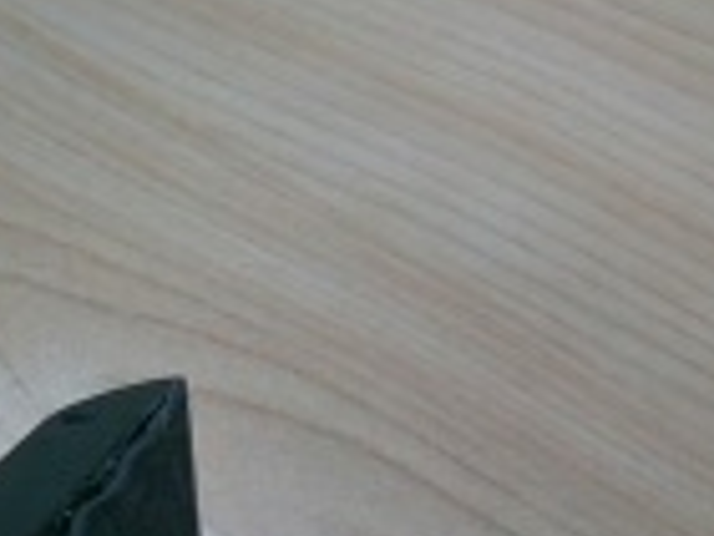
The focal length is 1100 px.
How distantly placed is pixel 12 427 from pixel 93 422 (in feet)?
0.206

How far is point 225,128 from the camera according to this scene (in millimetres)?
186

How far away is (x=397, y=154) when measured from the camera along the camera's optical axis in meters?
0.184

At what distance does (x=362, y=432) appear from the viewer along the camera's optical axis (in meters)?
0.149

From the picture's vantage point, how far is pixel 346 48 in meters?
0.200

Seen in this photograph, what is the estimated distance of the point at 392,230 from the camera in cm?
17.3

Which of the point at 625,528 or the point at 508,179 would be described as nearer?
the point at 625,528

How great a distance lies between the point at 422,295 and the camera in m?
0.165

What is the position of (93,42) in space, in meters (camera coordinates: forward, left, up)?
(0.197, 0.043, 0.037)

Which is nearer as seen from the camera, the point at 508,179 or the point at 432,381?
the point at 432,381

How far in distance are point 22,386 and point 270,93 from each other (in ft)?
0.219

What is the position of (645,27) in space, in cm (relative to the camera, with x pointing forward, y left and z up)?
(20.9, -5.5, 4.6)

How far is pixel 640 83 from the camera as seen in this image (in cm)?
19.8

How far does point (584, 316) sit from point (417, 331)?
26mm

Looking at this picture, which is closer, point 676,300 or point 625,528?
point 625,528

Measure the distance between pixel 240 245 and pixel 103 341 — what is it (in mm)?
25

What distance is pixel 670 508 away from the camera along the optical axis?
142mm

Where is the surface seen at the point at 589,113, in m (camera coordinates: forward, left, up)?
(0.193, -0.041, 0.027)

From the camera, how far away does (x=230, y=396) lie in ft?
0.500

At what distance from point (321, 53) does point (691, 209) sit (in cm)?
7.0

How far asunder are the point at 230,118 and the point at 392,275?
0.041 meters
